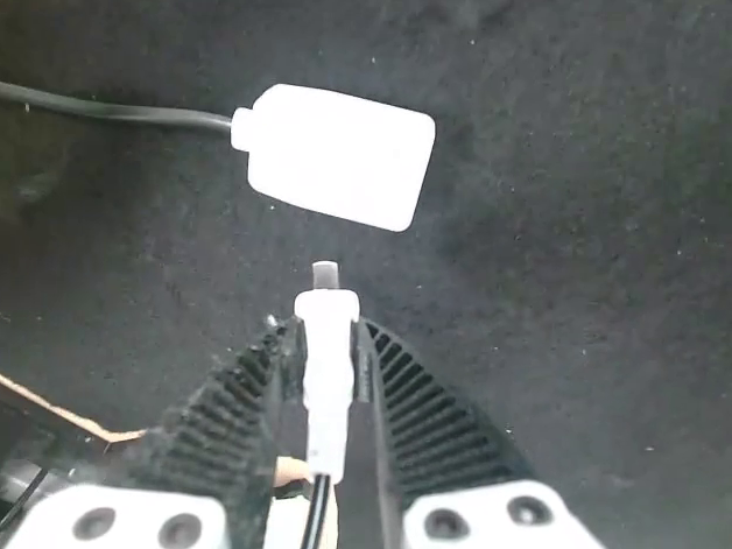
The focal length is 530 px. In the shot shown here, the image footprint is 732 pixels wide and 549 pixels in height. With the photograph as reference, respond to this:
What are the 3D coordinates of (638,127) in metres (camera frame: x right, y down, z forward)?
(0.076, -0.041, 0.150)

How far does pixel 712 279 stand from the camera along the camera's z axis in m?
0.17

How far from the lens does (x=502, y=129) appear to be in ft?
0.50

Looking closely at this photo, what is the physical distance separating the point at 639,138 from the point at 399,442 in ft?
0.38

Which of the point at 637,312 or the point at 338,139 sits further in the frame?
the point at 637,312

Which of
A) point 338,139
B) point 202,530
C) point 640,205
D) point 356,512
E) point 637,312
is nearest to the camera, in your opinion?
point 202,530

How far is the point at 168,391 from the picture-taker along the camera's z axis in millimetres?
224

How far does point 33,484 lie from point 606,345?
0.916 feet

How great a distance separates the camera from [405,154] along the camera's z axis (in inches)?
5.33

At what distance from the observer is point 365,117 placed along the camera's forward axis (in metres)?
0.14

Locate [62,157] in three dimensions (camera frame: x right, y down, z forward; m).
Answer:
(-0.097, -0.037, 0.168)

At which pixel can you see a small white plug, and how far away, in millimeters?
[328,311], 126 millimeters

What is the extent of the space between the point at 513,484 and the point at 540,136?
0.347ft

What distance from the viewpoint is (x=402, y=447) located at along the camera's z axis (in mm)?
90

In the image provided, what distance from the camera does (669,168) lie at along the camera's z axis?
0.16m

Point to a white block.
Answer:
(338, 154)

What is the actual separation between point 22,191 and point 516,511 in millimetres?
179

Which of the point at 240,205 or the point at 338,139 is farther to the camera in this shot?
the point at 240,205

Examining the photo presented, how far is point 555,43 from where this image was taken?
13.9 centimetres
